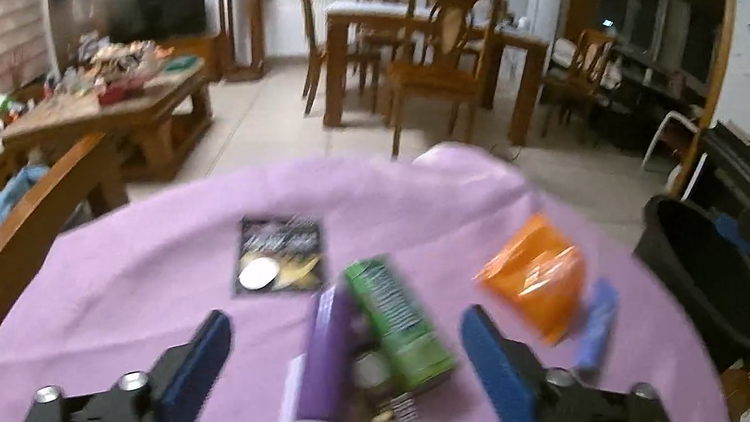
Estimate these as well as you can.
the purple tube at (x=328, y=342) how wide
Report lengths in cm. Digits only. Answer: 2.0
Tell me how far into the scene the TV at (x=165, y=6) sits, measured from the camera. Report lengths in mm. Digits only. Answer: 2404
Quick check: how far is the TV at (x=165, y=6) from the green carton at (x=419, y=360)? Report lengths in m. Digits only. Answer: 3.622
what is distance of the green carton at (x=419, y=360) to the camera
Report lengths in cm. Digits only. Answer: 14.1
